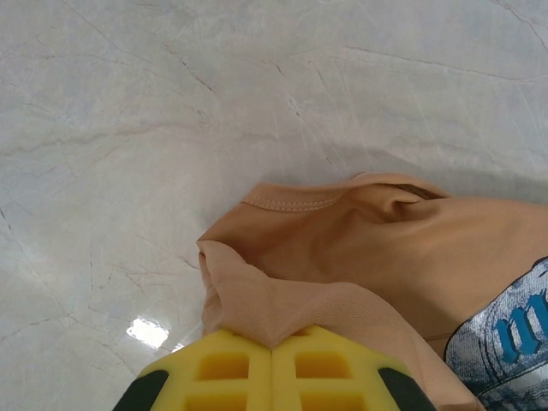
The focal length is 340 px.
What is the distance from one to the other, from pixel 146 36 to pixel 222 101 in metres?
0.057

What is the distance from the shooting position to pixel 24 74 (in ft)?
0.633

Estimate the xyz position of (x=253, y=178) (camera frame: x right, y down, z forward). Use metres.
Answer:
(-0.009, -0.016, 0.194)

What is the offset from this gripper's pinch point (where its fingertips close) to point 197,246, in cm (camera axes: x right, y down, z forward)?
(-4.2, -1.2, 10.3)

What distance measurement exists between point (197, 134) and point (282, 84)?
0.057 m

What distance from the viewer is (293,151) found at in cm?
19.3

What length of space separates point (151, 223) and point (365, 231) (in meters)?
0.122

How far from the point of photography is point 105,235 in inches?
7.71

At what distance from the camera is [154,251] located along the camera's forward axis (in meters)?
0.196

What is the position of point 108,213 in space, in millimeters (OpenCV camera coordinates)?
(-94, 4, 195)

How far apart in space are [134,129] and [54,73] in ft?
0.187

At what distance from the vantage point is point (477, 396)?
18.5 cm

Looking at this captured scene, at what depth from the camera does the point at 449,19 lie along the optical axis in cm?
18.8

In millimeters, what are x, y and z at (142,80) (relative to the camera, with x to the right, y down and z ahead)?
(-73, -72, 192)

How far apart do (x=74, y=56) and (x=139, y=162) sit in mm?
72

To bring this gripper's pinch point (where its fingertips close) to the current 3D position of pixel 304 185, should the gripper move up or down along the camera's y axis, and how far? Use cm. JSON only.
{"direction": "up", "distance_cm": 4.7}

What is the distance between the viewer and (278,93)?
191 mm

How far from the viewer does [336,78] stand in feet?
0.624

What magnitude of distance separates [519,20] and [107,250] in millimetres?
270

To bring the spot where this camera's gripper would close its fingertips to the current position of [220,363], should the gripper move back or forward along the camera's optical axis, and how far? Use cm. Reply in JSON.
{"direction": "back", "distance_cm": 2.1}

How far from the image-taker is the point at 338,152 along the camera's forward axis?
19.2 centimetres

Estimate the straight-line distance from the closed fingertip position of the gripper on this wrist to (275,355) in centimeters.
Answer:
2.5
